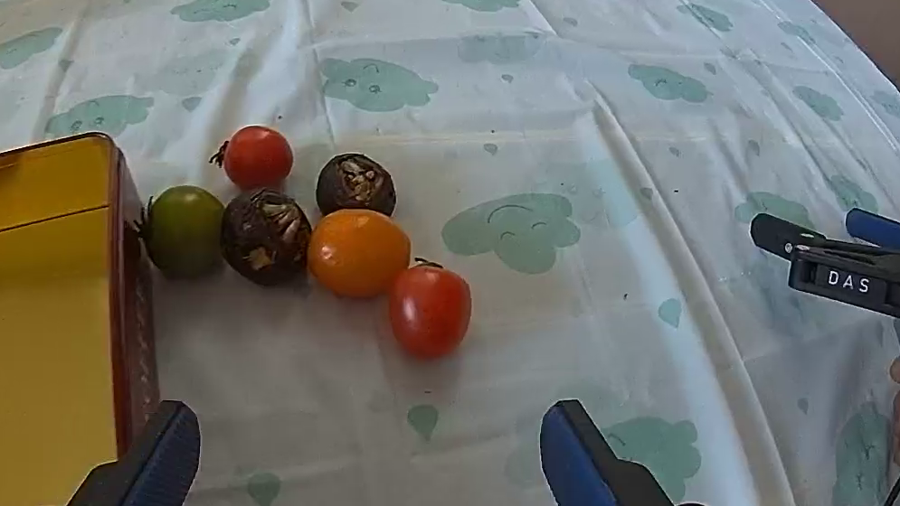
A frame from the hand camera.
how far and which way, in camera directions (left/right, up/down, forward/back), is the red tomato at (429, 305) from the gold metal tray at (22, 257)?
right: 18.7 cm / down: 1.8 cm / back: 3.1 cm
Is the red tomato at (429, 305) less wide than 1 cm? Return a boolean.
false
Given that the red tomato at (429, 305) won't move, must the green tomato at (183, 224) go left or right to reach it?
right
